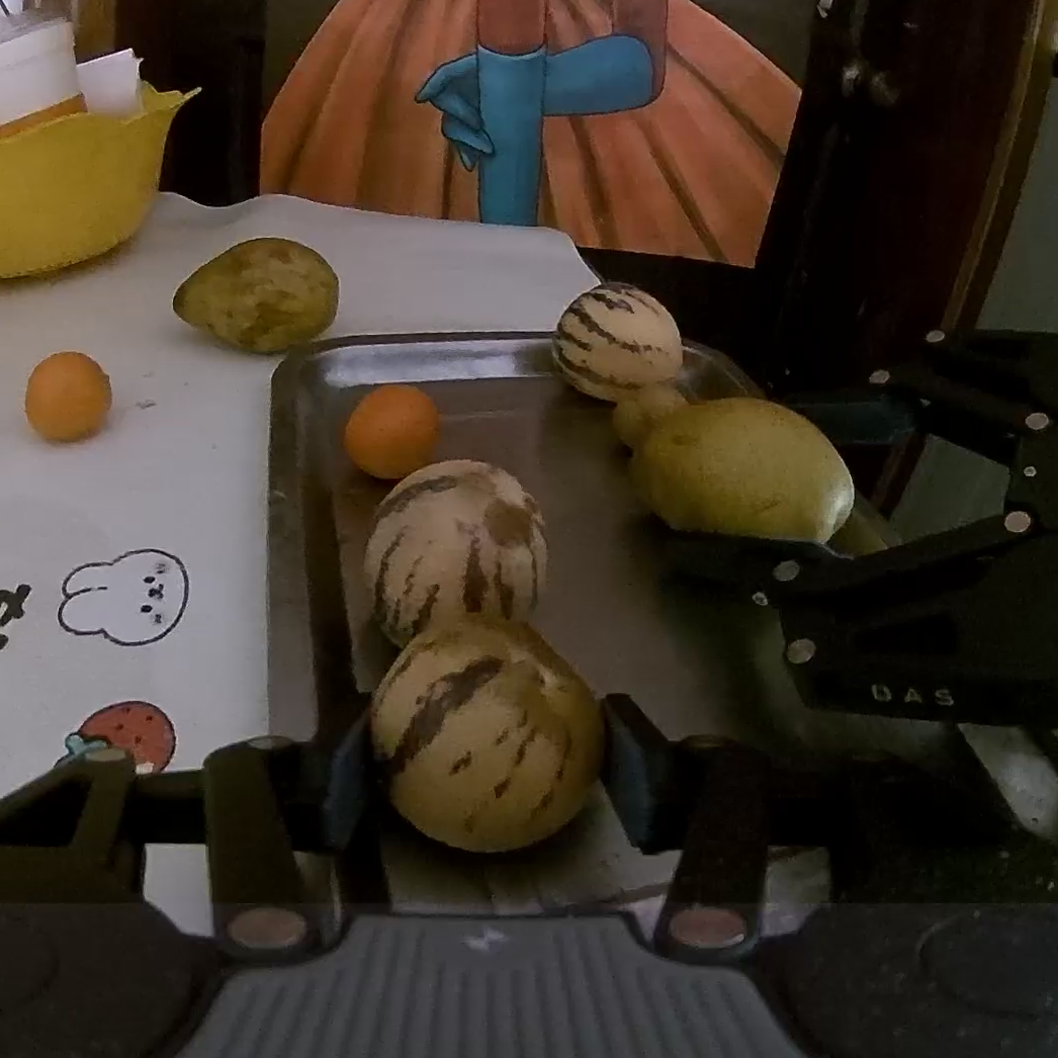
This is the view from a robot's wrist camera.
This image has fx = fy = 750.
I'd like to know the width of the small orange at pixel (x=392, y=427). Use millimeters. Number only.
31

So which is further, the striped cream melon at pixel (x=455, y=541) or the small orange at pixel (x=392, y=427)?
small orange

